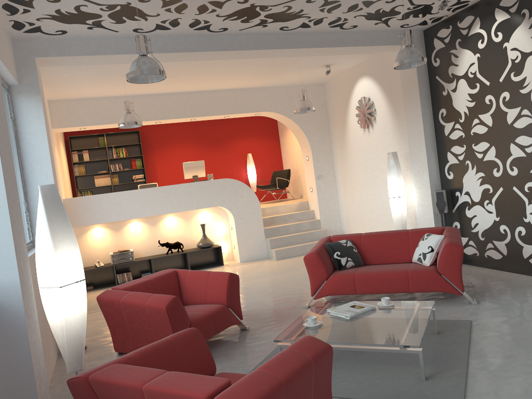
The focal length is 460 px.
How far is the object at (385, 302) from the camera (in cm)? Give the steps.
Endpoints: (377, 302), (393, 302)
Real span ~ 15.7 cm
Apparent span = 393 - 377 = 16 px
Depth = focal length * real span / apparent span = 460 * 15.7 / 16 = 451.4 cm
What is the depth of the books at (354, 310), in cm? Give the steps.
Endpoints: (327, 312), (375, 307)
Real span ~ 45.1 cm
Apparent span = sqrt((375 - 327)**2 + (312 - 307)**2) = 48 px
Depth = focal length * real span / apparent span = 460 * 45.1 / 48 = 432.2 cm
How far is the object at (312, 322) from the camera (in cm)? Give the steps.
Endpoints: (303, 322), (322, 321)
Real span ~ 16.4 cm
Apparent span = sqrt((322 - 303)**2 + (322 - 321)**2) = 19 px
Depth = focal length * real span / apparent span = 460 * 16.4 / 19 = 397.1 cm
